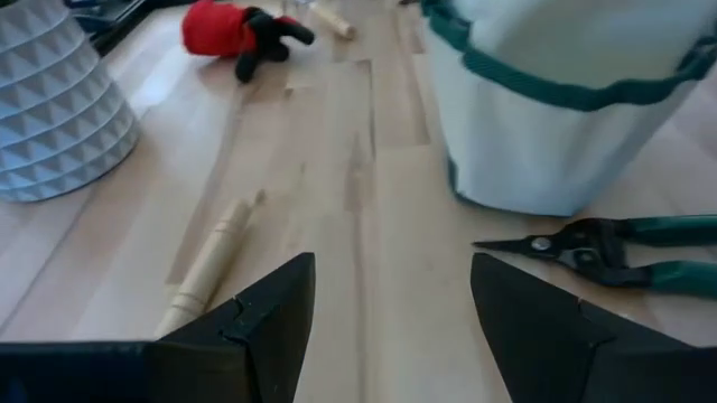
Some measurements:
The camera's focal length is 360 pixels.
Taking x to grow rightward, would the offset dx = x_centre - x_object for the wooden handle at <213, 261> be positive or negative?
positive
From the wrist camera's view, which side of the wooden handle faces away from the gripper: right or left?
left
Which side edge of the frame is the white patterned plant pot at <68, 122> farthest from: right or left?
right
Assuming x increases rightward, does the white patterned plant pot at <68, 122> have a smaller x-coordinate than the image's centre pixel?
yes
